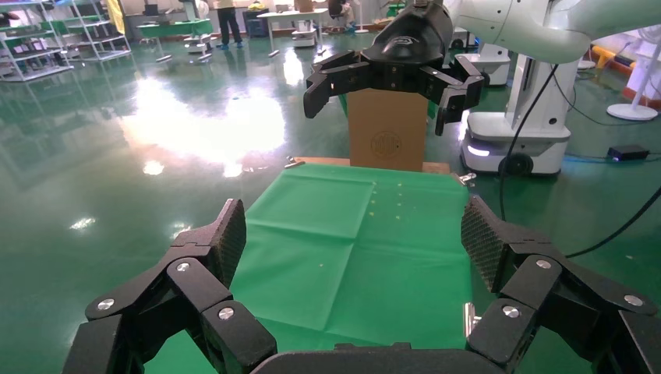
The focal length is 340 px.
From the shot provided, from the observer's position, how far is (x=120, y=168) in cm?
257.9

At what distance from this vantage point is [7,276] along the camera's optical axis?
5.513ft

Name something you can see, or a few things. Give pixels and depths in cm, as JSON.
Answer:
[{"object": "smaller brown cardboard box", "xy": [387, 140], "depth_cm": 169.6}]

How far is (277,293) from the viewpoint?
0.689m

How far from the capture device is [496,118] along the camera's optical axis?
2227 millimetres

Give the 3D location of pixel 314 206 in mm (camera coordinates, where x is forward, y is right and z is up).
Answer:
(932, -46, -43)

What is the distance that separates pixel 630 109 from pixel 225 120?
3.551 metres

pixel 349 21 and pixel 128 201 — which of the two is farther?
pixel 349 21

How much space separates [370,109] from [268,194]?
0.829 m

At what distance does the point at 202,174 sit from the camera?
2481mm

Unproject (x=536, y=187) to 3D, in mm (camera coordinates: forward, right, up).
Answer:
(2016, 1228, 23)

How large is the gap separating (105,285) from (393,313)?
1587 millimetres

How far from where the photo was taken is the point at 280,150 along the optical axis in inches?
107.34

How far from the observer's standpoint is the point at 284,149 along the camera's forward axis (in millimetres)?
2757

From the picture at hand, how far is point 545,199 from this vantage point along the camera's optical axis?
1.916 m

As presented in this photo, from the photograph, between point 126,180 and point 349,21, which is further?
point 349,21

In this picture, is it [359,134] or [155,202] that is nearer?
[359,134]

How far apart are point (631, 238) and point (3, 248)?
3.280m
